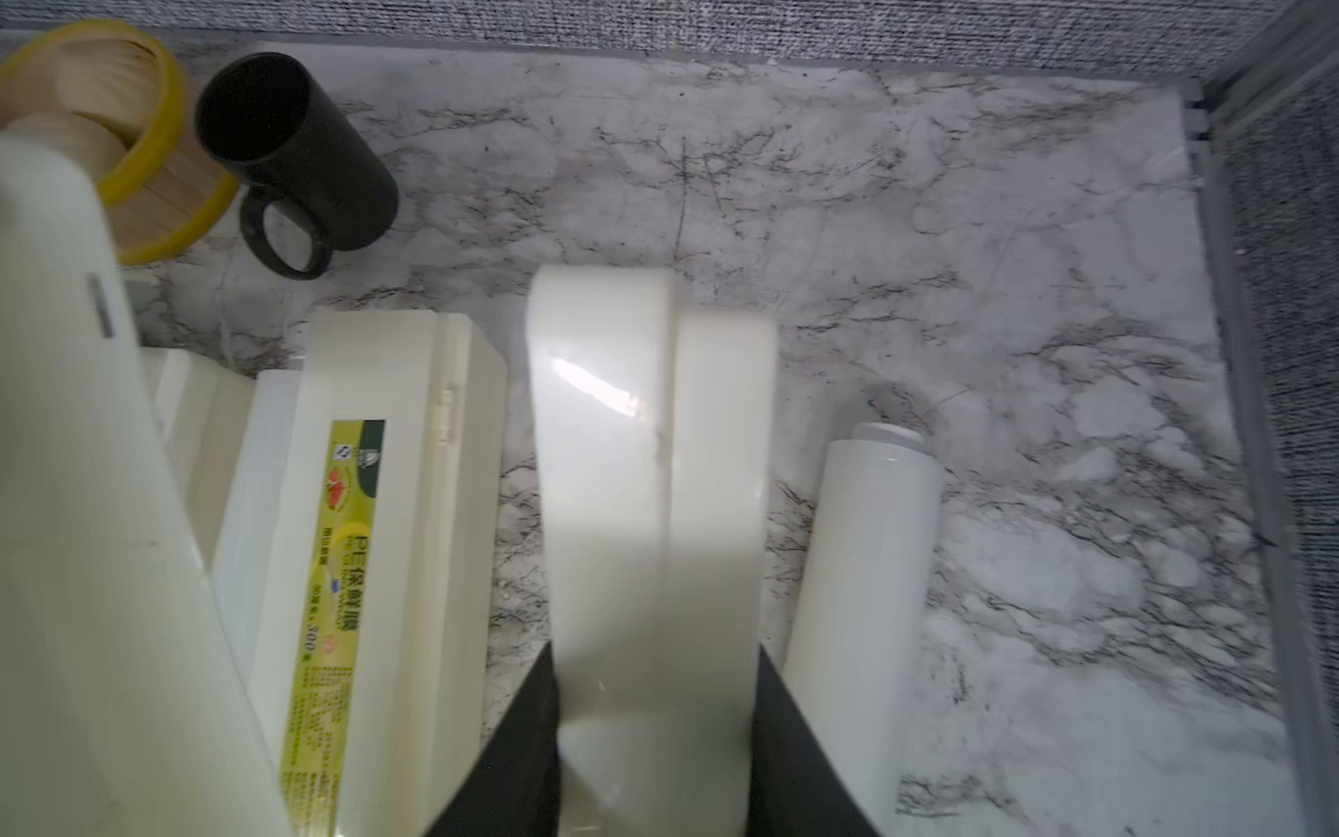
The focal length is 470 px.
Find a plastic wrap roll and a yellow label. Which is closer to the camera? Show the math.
Plastic wrap roll: at (876, 521), depth ~ 26.6 cm
Yellow label: at (337, 582), depth ~ 23.9 cm
Depths: 23.9 < 26.6
Closer to the camera: yellow label
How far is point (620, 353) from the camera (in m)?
0.065
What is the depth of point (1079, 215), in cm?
36.5
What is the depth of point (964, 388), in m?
0.337
